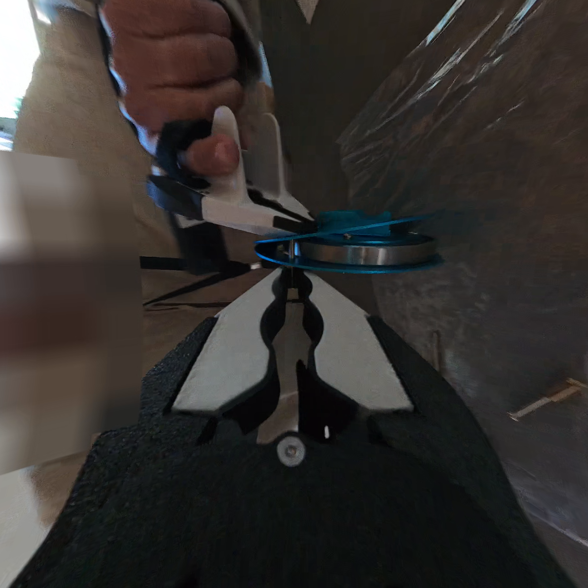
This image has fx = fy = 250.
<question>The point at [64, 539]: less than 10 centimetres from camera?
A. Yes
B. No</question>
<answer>A. Yes</answer>
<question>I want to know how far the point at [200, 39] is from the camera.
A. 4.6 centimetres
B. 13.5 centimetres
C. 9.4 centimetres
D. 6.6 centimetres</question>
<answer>B. 13.5 centimetres</answer>
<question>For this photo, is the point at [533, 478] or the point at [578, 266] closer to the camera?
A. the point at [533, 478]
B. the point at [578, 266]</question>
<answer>B. the point at [578, 266]</answer>
